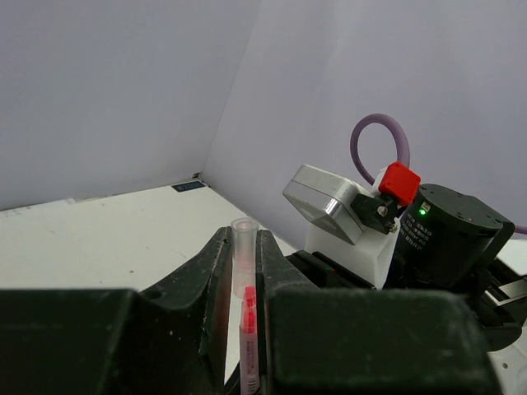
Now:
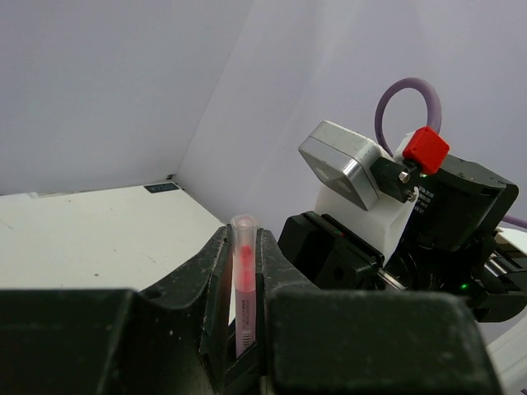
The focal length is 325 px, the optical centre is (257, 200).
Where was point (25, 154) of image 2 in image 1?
[60, 163]
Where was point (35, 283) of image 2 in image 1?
[77, 281]
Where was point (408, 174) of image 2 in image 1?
moved
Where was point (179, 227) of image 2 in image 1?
[207, 223]
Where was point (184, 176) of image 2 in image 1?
[210, 174]
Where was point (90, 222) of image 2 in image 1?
[123, 223]
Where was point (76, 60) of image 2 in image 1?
[99, 71]
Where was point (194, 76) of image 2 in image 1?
[212, 75]
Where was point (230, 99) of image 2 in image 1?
[249, 95]
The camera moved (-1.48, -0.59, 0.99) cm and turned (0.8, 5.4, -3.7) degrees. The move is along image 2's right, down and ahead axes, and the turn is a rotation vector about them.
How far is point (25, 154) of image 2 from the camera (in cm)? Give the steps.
Match in image 1: (60, 163)
Lens distortion: small
Without the rotation = (60, 163) rotated by (-0.8, -5.4, 3.7) degrees = (19, 151)
Shift in x = 19 - 25 = -6 px, too small to triangulate
Depth ~ 58.2 cm
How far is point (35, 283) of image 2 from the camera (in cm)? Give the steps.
Match in image 1: (77, 281)
Lens distortion: small
Without the rotation = (77, 281) rotated by (-0.8, -5.4, 3.7) degrees = (28, 277)
Shift in x = 28 - 35 = -7 px, too small to triangulate
Depth ~ 44.7 cm
